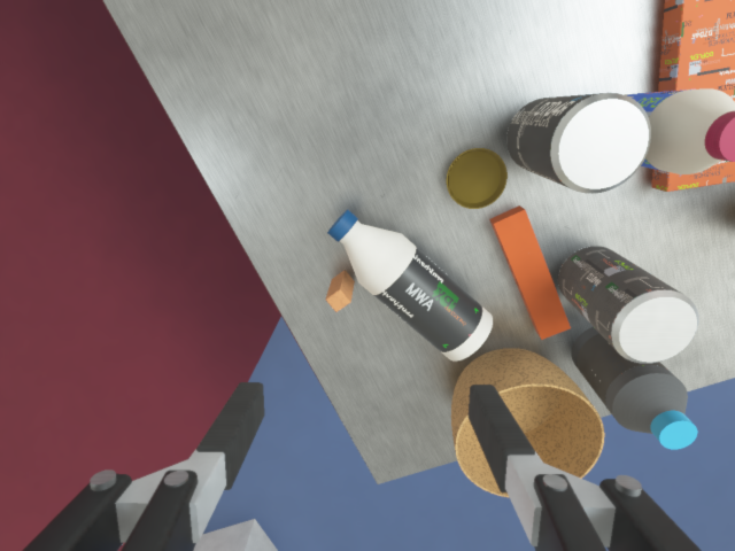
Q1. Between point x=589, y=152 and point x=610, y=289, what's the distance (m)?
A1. 0.130m

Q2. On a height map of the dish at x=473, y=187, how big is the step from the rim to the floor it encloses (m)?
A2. 0.010m

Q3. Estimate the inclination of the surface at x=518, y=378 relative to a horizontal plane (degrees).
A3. 89 degrees

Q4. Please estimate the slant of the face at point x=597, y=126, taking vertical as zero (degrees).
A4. 90 degrees

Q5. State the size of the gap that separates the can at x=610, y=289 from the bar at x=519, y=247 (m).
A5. 0.006m

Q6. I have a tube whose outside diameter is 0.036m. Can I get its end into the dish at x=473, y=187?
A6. yes

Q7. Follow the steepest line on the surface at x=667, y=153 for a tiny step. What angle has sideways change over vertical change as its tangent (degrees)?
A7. 28 degrees

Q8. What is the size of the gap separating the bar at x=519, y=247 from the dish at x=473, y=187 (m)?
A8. 0.017m

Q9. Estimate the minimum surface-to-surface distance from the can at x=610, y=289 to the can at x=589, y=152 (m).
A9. 0.090m

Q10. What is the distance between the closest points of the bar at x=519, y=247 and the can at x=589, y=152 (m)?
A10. 0.034m

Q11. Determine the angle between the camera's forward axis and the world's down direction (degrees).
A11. 21 degrees

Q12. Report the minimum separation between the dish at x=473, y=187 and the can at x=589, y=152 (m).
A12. 0.009m

